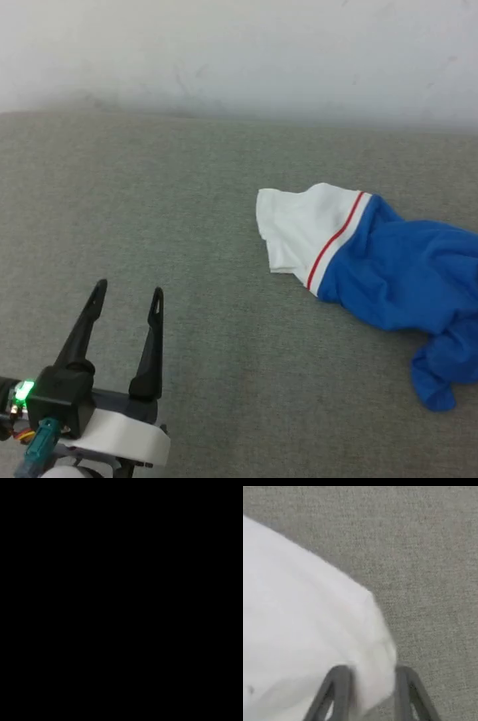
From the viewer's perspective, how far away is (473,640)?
7.12 inches

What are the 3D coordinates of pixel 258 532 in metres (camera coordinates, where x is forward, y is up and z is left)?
(0.151, 0.029, 0.042)

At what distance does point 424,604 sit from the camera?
0.182 m

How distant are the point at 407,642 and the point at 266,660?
72 millimetres

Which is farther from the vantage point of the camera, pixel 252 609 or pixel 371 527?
pixel 371 527

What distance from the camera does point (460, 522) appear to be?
20.9 centimetres

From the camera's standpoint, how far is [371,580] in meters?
0.180

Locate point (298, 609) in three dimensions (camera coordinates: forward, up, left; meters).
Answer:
(0.135, -0.003, 0.024)

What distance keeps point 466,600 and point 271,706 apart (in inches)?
4.53

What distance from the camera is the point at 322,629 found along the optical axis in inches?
5.14

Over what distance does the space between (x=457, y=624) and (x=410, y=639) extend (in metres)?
0.028

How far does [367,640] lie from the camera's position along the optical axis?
128mm

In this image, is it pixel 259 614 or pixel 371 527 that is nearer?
pixel 259 614

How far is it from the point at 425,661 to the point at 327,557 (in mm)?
69

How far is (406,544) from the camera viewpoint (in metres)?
0.194

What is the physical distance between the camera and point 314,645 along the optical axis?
0.128 meters

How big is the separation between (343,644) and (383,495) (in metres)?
0.108

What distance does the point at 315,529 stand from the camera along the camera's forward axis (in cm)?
18.5

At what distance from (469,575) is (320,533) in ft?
0.270

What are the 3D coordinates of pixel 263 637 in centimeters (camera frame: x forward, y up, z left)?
(13.0, -1.2, 3.5)
